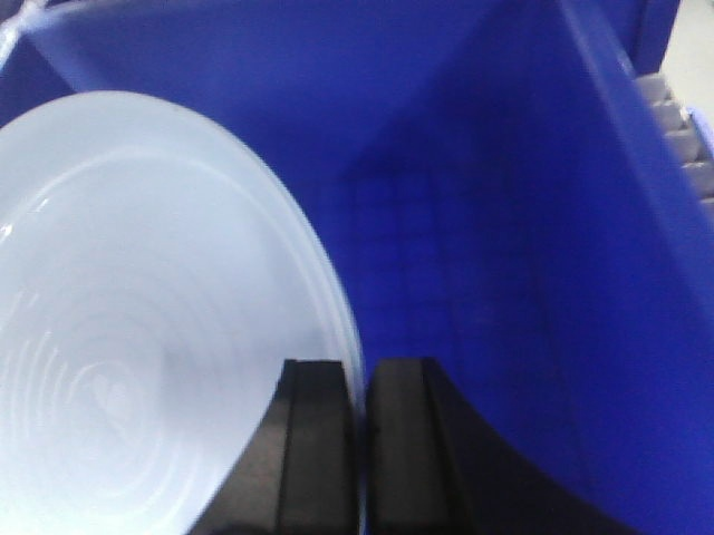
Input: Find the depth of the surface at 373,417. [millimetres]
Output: 96 mm
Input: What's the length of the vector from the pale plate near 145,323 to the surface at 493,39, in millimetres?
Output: 301 mm
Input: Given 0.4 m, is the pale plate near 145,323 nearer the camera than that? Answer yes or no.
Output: yes
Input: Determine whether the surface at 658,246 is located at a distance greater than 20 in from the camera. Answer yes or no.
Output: no
